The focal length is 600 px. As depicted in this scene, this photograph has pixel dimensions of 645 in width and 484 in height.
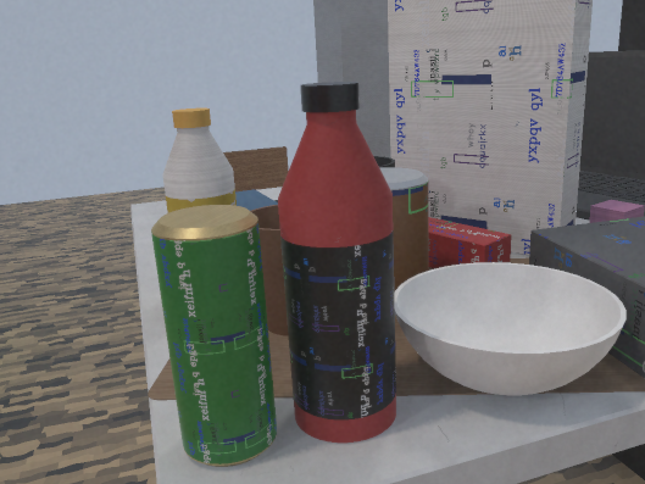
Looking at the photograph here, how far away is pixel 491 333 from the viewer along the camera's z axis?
0.438 meters

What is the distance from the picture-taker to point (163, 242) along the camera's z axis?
0.288m

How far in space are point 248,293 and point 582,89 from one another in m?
0.437

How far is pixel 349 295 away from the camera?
1.016 ft

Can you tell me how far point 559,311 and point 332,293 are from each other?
0.201 m

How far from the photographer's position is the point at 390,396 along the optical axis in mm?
344

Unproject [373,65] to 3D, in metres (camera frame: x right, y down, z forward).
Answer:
(0.243, -0.837, 2.845)

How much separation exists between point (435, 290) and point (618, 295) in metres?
0.124

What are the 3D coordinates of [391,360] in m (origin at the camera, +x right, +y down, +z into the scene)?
(0.039, 0.067, 0.340)

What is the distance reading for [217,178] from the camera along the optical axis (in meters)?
0.492

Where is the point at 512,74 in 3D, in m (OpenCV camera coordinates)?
(0.183, -0.161, 0.573)

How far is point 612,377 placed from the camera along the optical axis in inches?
15.11

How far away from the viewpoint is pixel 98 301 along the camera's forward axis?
8.490ft

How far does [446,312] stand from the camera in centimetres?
44.3

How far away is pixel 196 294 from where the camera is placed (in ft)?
0.953

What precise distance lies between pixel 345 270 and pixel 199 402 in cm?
10.1

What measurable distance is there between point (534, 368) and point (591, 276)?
5.12 inches
